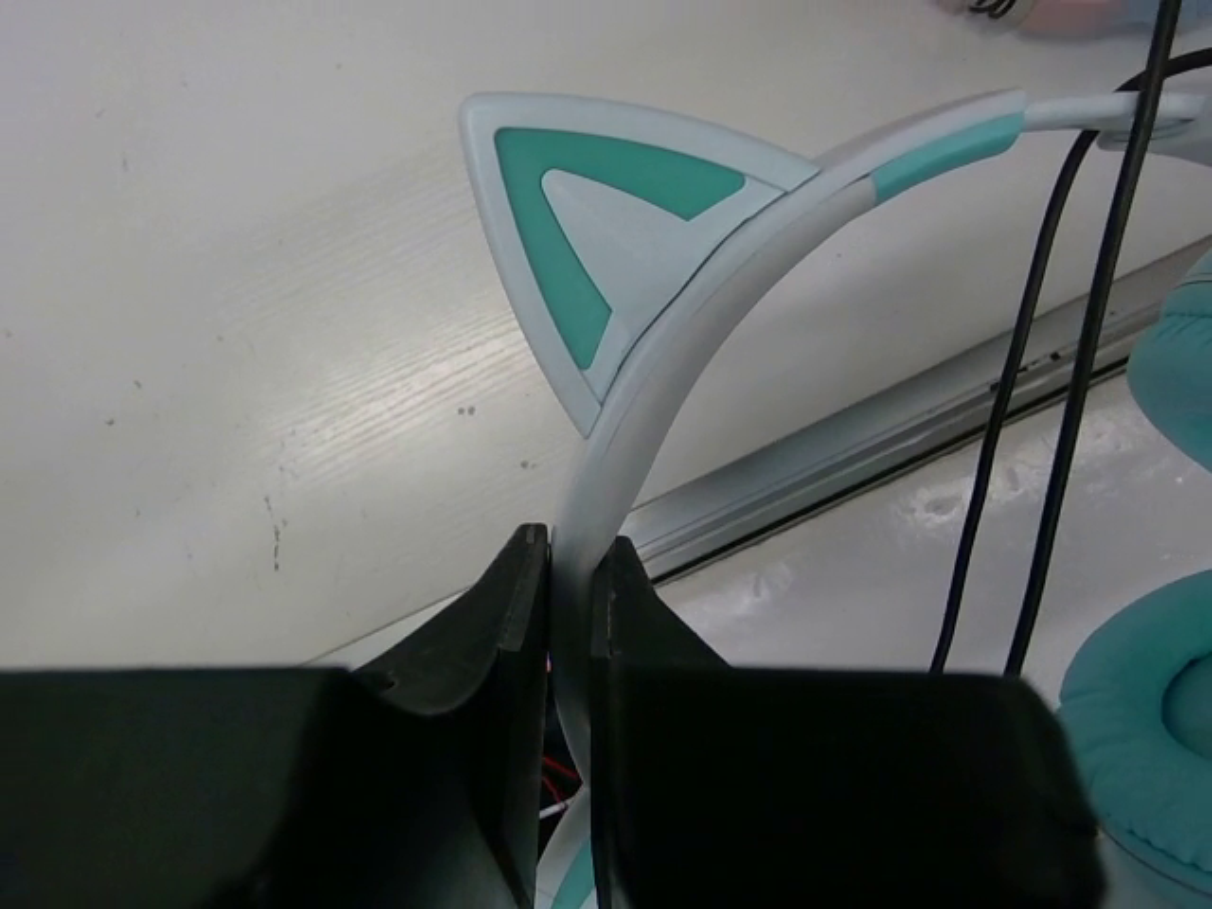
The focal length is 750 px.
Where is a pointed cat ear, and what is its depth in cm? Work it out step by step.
Position in the image: (608, 199)
Opposite edges: (467, 99), (683, 287)
Apparent span = √((683 − 467)² + (287 − 99)²) = 286 px
Physical span ≈ 4.0 cm
Distance = focal length × physical span / apparent span = 750 × 4.0 / 286 = 10.5 cm
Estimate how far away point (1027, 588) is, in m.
0.379
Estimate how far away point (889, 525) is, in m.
0.379
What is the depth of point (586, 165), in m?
0.105
